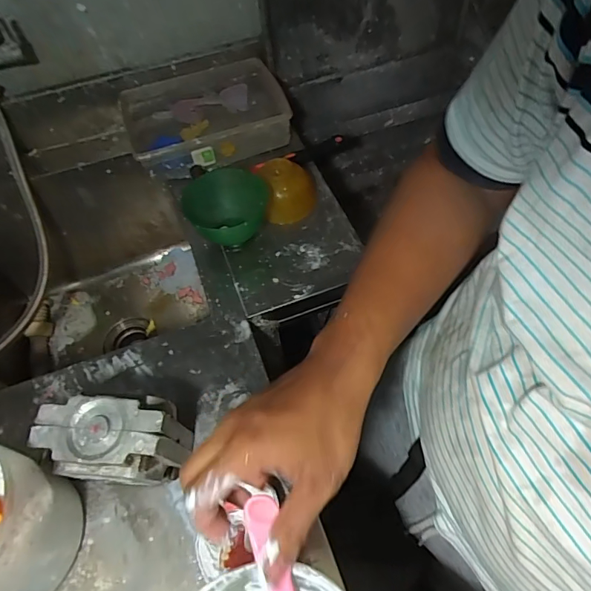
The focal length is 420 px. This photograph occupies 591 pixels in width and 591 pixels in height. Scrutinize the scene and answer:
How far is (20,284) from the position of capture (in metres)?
0.88

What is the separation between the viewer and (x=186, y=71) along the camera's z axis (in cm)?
76.0

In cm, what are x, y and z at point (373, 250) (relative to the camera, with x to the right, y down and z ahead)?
(6.6, -3.8, 36.0)

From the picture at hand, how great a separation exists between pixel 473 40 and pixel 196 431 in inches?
37.06

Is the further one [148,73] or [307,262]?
[148,73]

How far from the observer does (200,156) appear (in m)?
0.70

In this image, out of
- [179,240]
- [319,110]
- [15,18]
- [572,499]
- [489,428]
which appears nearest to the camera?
[572,499]

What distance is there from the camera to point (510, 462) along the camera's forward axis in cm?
27.7

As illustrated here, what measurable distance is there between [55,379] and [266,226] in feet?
1.17

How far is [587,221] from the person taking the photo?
0.23m

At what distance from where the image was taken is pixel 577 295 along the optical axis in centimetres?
24.9

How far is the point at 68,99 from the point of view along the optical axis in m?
0.72

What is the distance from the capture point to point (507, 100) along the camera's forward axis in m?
0.30

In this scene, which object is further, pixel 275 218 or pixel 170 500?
pixel 275 218

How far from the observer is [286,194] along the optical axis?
0.66m

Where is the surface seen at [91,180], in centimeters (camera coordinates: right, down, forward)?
(-37.3, -21.1, 77.8)

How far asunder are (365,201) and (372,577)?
978mm

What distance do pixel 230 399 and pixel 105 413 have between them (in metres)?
0.15

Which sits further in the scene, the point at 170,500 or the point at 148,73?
the point at 148,73

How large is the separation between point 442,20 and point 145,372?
0.88 m

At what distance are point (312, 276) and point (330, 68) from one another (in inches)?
18.77

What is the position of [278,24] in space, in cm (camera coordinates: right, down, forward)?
(-3.0, -47.9, 75.2)

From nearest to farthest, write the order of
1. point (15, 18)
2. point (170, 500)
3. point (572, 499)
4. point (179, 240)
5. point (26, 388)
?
point (572, 499) < point (170, 500) < point (26, 388) < point (15, 18) < point (179, 240)
